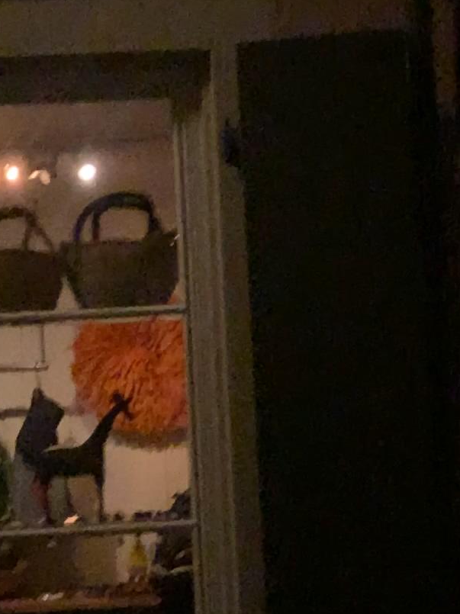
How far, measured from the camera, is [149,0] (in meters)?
2.64

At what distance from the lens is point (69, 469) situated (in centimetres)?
264

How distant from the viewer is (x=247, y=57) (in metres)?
2.63

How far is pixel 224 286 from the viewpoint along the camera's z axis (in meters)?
2.60

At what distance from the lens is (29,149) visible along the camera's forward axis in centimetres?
421
